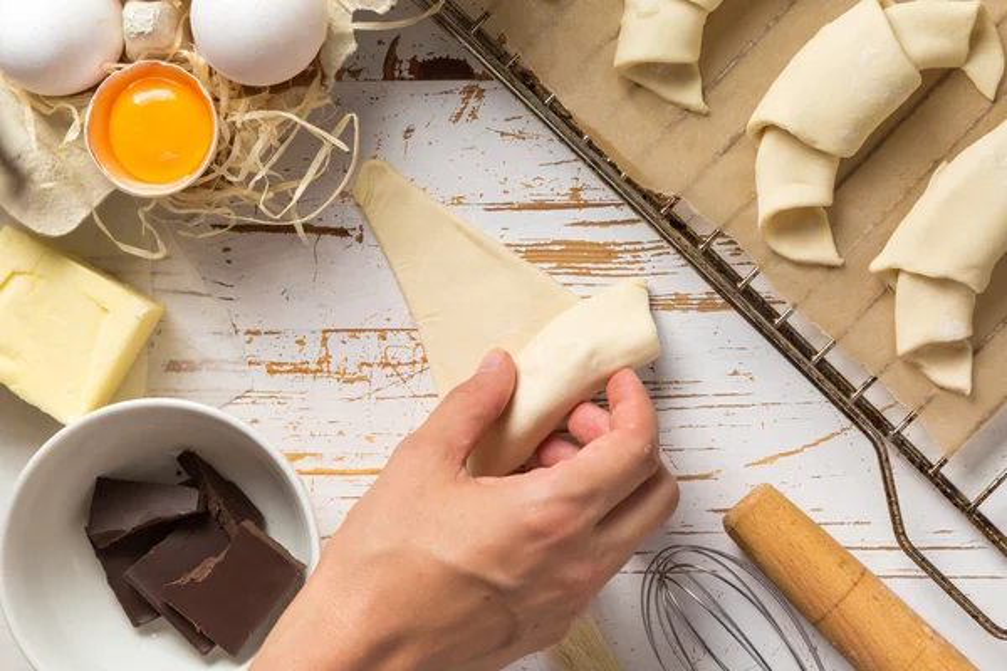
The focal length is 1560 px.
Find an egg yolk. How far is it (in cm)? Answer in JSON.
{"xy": [160, 130], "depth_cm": 51.7}
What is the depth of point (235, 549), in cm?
52.4
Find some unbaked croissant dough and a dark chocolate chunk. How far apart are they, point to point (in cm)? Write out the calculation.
Unbaked croissant dough: at (502, 316), depth ≈ 55.2 cm
Dark chocolate chunk: at (237, 587), depth ≈ 52.5 cm
Gap in the image plane ≈ 12.8 cm
Depth gap = 55.2 - 52.5 = 2.7 cm
Straight-line distance = √(gap in the image plane² + depth gap²) = √(12.8² + 2.7²) = 13.1 cm
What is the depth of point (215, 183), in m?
0.535
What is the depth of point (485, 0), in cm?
54.0
